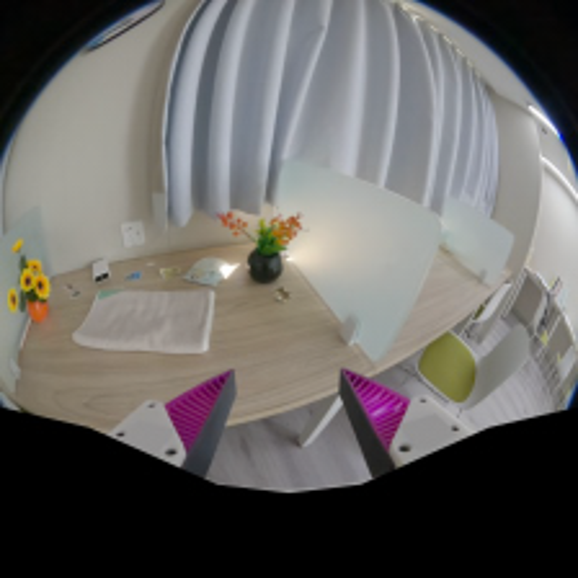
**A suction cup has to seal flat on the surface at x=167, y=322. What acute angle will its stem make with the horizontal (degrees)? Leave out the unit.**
86

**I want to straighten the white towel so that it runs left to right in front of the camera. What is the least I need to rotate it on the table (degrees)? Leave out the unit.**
11

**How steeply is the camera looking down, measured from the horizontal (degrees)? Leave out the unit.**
36

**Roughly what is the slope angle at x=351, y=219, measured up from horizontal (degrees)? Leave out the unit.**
87

